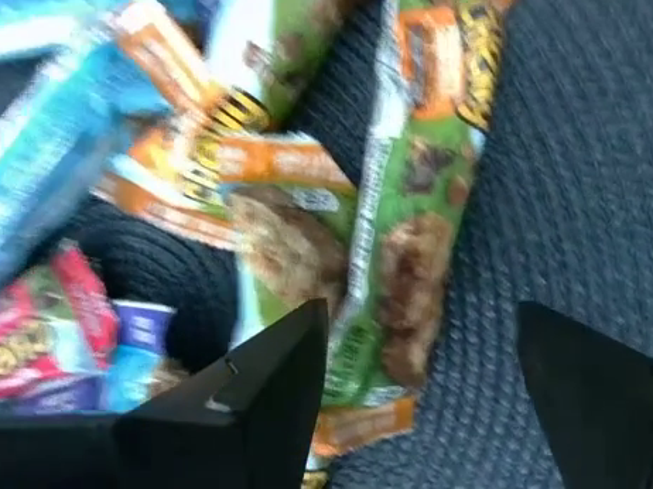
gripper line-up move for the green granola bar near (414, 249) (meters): left by 0.002, up by 0.016
